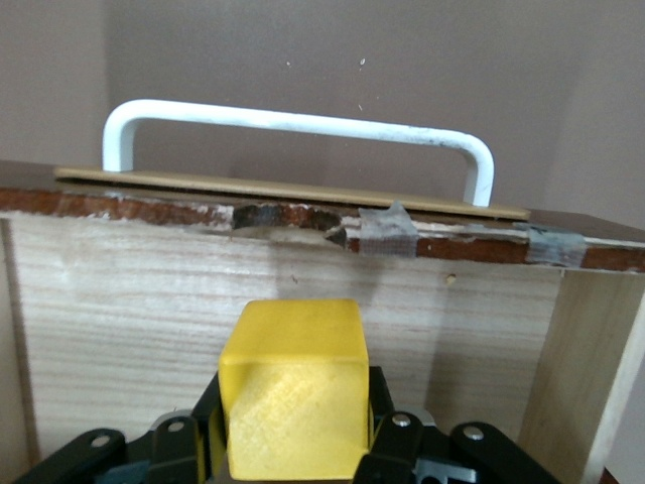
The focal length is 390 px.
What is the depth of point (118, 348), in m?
0.212
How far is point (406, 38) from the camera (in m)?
0.284
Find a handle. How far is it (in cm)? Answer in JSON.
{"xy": [122, 123], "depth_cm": 15.6}
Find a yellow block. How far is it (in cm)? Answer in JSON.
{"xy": [294, 367], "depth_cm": 12.6}
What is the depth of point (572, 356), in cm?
19.7
